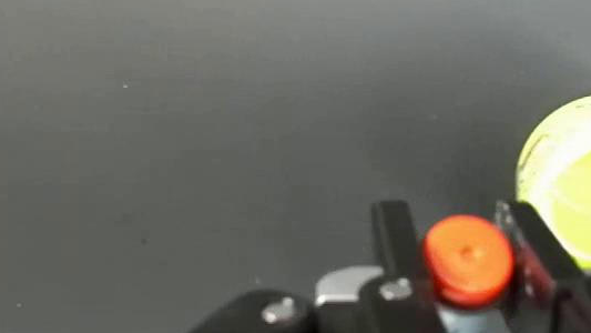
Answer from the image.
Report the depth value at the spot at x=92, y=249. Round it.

approx. 45 cm

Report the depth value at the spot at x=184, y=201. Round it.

approx. 43 cm

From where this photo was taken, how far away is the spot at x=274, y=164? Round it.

approx. 41 cm

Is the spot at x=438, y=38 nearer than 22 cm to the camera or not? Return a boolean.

false

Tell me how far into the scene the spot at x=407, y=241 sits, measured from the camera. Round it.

approx. 15 cm

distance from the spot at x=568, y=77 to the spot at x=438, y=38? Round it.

approx. 6 cm

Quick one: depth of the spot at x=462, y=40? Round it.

approx. 38 cm

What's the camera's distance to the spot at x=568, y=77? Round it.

approx. 37 cm

